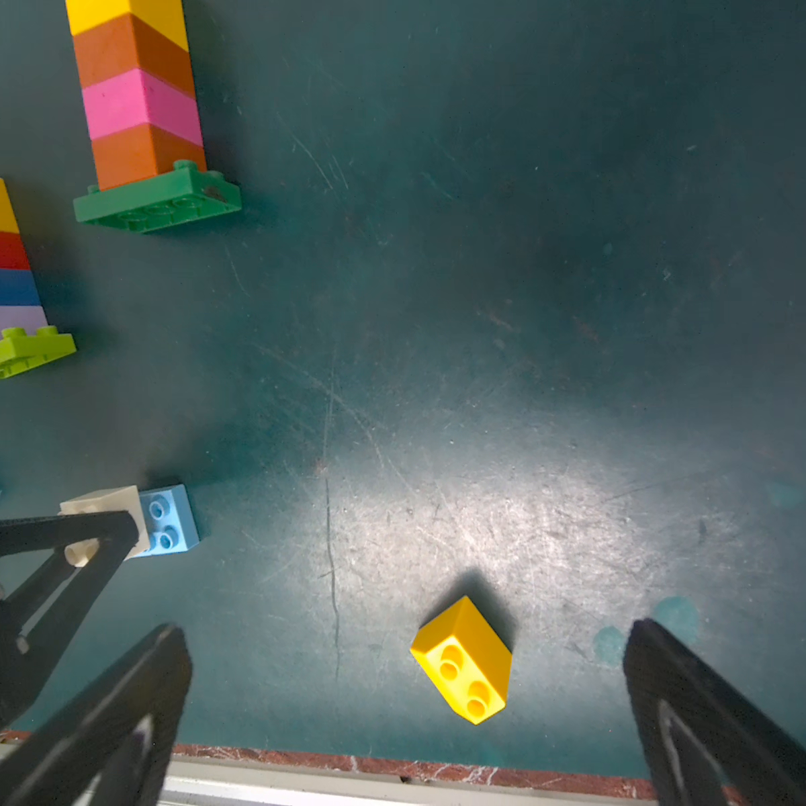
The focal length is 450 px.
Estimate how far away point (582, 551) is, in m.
0.188
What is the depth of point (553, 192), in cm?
17.2
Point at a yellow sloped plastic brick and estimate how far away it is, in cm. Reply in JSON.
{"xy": [461, 653], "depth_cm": 18.0}
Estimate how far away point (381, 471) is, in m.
0.209
